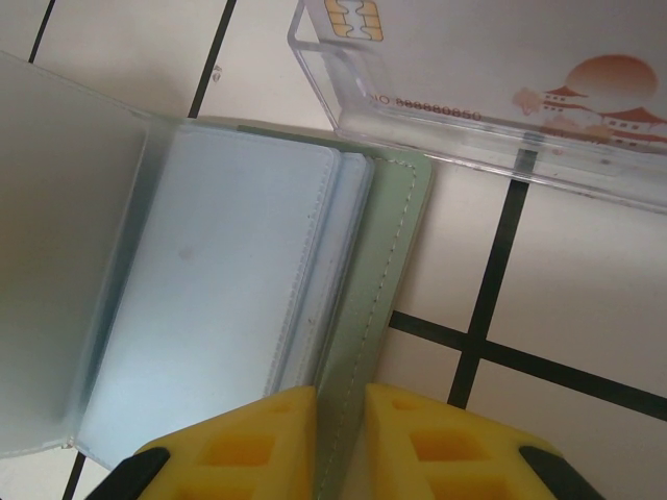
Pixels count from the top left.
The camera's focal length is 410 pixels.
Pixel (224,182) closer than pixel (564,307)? no
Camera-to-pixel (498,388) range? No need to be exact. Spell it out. eight centimetres
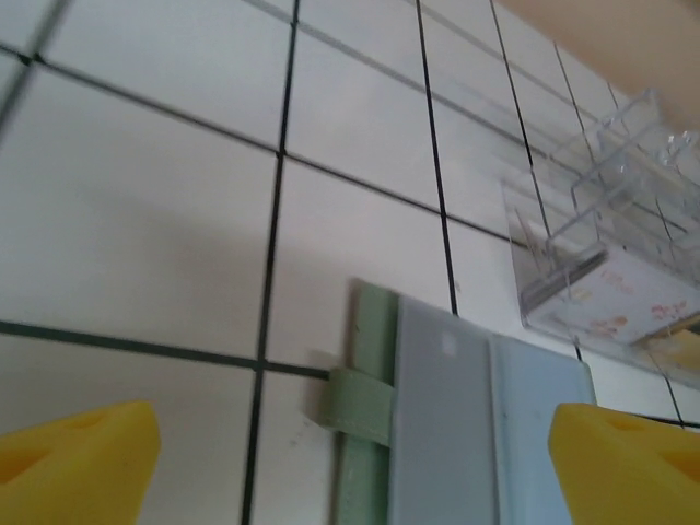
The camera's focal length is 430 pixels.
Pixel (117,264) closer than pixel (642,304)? yes
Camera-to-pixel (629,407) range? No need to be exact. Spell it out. twenty-seven centimetres
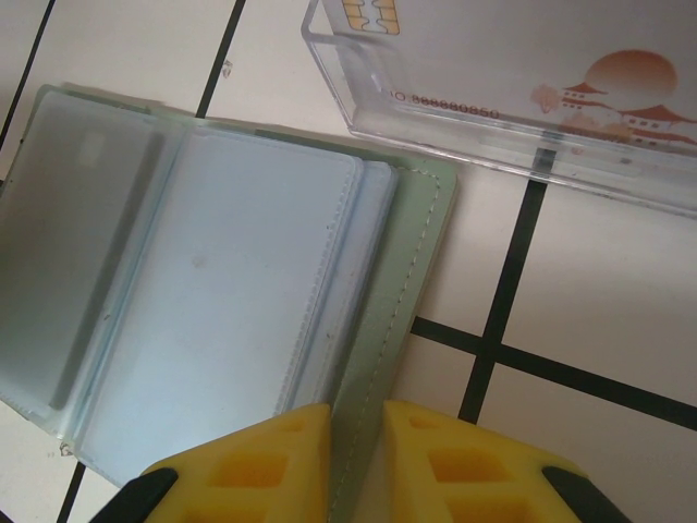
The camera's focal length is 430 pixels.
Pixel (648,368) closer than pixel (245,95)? yes
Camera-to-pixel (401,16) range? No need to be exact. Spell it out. eight centimetres
